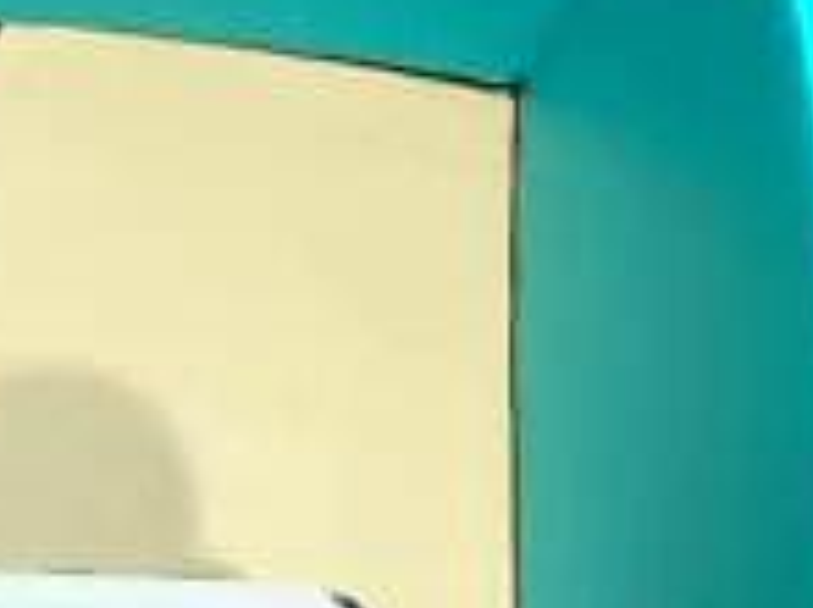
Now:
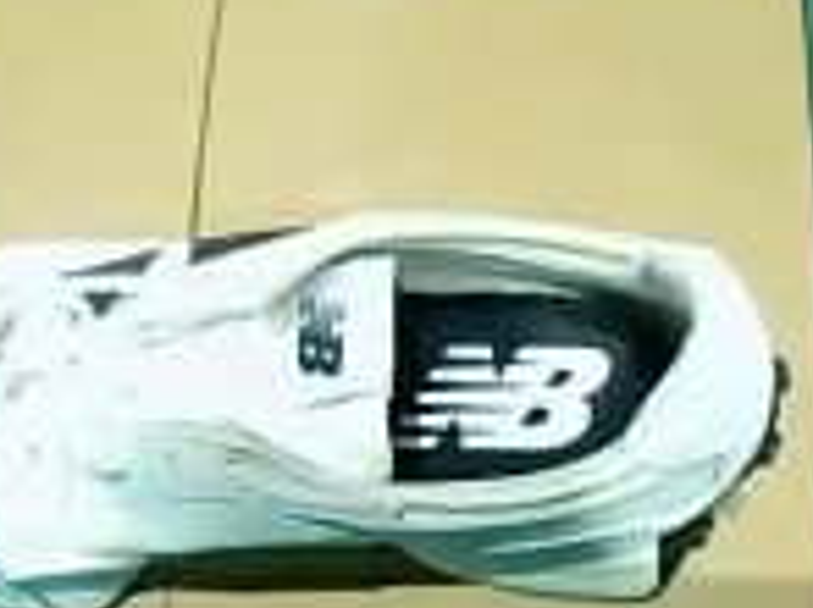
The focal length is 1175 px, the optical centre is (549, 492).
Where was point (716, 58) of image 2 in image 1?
[387, 301]
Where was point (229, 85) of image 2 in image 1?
out of view
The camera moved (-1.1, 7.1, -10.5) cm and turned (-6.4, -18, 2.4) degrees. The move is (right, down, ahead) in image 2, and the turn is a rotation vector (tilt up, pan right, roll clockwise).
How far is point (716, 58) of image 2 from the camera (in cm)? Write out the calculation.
Match in image 1: (387, 301)
Lens distortion: too large to triangulate
Depth by eye: about 39.0 cm
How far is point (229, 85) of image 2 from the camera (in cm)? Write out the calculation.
Match in image 1: out of view, so can't triangulate
Depth by eye: about 37.4 cm
